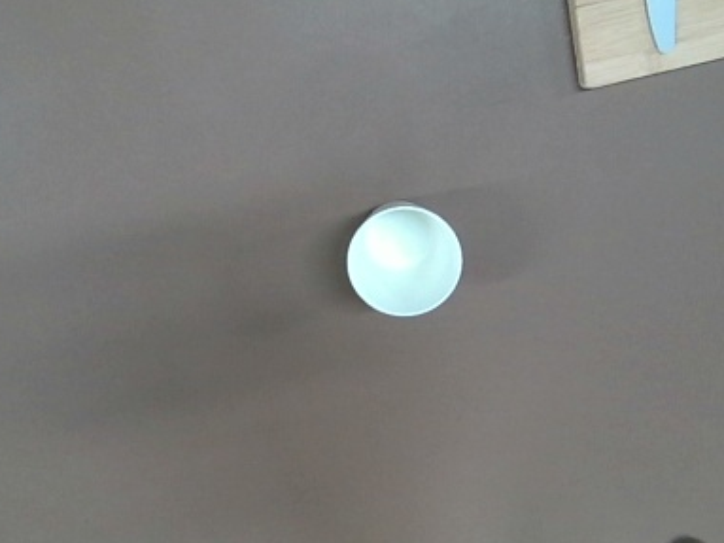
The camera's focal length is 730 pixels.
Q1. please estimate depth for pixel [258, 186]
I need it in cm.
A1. about 56.5 cm

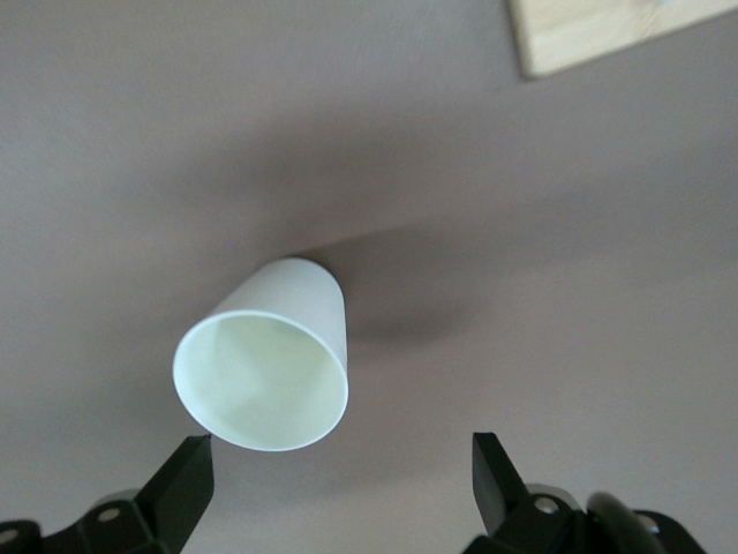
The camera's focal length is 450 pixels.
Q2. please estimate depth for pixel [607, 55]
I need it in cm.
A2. about 20.2 cm

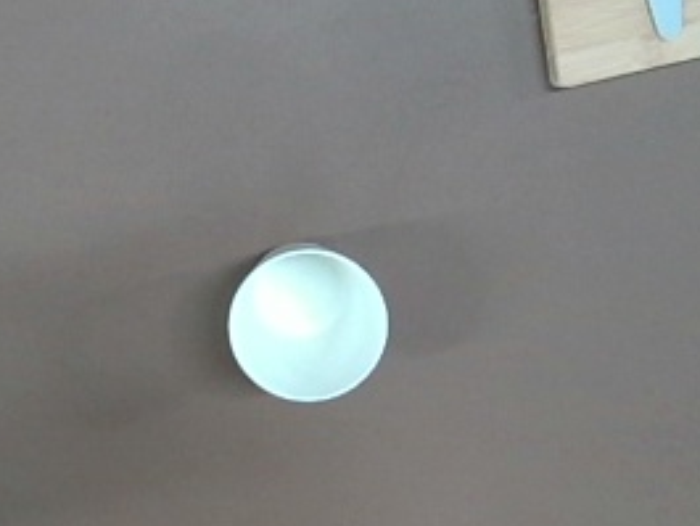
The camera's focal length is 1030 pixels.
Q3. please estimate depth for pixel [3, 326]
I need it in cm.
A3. about 56.5 cm

